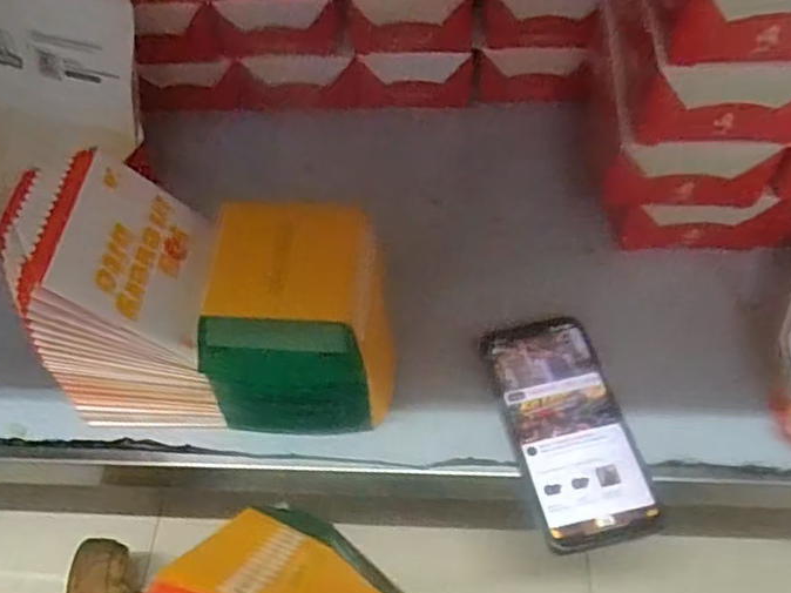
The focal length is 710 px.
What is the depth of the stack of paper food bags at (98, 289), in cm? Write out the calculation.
Edges: (96, 150), (96, 424)
Physical size across the line of sight ≈ 18.2 cm
Size in pixels = 424 - 150 = 274 px
Distance from the camera = focal length · physical size / size in pixels = 710 · 18.2 / 274 = 47.2 cm
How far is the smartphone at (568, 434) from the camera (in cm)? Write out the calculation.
Edges: (531, 320), (612, 544)
Physical size across the line of sight ≈ 16.8 cm
Size in pixels = √((612 - 531)² + (544 - 320)²) = 238 px
Distance from the camera = focal length · physical size / size in pixels = 710 · 16.8 / 238 = 50.1 cm
